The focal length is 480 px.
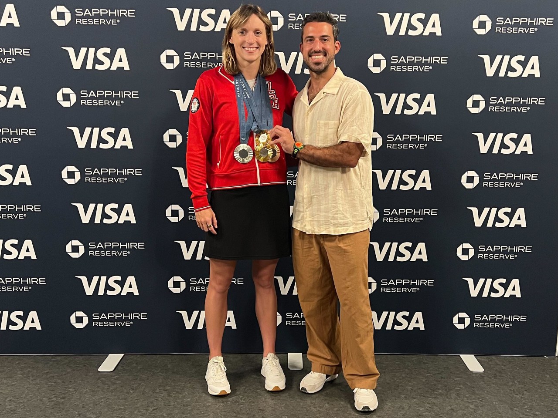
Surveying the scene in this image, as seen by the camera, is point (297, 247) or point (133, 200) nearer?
point (297, 247)

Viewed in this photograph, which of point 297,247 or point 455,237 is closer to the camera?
point 297,247

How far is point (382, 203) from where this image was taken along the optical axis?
262 cm

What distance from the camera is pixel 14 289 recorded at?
2.72 m

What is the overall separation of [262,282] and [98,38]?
4.97ft

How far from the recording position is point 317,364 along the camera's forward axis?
92.6 inches

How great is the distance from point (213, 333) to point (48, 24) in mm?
1783

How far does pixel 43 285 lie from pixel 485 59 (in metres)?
2.70

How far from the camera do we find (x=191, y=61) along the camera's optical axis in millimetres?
2503

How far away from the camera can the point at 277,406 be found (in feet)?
7.27

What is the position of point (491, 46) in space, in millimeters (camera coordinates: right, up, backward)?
(1101, 843, -2459)

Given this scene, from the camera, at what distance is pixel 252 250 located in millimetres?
2181

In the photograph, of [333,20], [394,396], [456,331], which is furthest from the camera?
[456,331]

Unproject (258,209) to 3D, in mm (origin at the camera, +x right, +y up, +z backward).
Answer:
(-91, -1, -2157)

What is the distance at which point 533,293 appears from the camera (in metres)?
2.68

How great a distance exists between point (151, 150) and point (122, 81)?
0.38 m

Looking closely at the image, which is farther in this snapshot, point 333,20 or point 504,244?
point 504,244

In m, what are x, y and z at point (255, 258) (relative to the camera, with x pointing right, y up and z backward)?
(-0.11, -0.22, -2.18)

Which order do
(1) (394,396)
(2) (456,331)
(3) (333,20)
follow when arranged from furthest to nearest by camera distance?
1. (2) (456,331)
2. (1) (394,396)
3. (3) (333,20)

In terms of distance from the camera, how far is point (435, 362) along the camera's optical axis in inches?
104

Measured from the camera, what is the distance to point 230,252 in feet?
7.14

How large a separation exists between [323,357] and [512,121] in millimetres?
1588

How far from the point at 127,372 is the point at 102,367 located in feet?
0.50
